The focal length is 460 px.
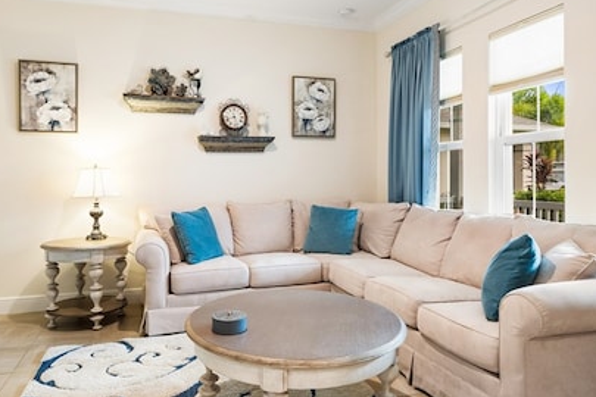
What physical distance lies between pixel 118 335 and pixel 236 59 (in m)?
2.65

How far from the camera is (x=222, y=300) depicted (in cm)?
245

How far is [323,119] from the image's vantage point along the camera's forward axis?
467 centimetres

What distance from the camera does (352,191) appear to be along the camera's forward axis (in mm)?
4847

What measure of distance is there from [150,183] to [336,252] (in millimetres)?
1763

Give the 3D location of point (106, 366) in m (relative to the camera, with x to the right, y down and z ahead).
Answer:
(-1.13, 0.99, 2.70)

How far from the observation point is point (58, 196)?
3831 mm

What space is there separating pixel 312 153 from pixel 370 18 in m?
1.51

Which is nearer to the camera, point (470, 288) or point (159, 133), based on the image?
point (470, 288)

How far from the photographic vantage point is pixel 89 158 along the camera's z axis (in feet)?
12.8

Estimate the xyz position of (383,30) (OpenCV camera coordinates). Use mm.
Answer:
(873, -1743, 4682)

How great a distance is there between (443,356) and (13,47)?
3.92 metres

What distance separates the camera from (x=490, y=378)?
2.03 meters

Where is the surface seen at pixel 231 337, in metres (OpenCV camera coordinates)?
(-0.28, 0.58, 1.94)

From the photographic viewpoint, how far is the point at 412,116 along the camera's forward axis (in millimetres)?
4006

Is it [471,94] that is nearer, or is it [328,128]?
[471,94]

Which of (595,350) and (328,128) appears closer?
(595,350)

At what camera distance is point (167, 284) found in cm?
330

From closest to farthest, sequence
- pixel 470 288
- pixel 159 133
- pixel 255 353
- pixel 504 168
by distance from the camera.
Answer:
pixel 255 353 < pixel 470 288 < pixel 504 168 < pixel 159 133

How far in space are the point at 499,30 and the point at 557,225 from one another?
4.78 ft

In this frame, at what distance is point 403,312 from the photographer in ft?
8.59

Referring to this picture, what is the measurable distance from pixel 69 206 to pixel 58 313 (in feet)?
3.09

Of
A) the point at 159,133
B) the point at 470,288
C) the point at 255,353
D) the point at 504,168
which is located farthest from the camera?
the point at 159,133
